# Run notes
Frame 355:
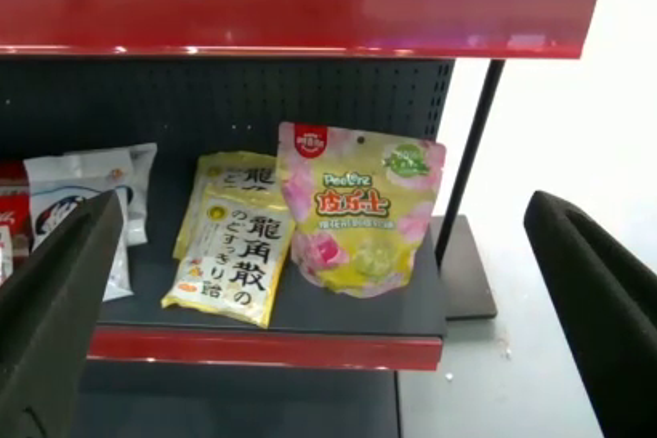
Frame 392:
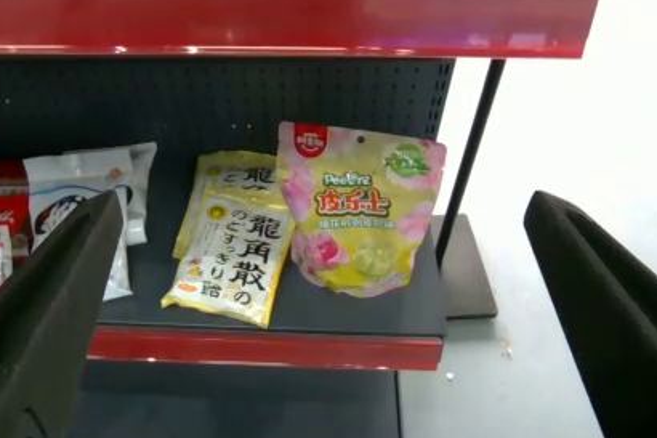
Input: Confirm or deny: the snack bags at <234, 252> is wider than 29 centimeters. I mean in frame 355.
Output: no
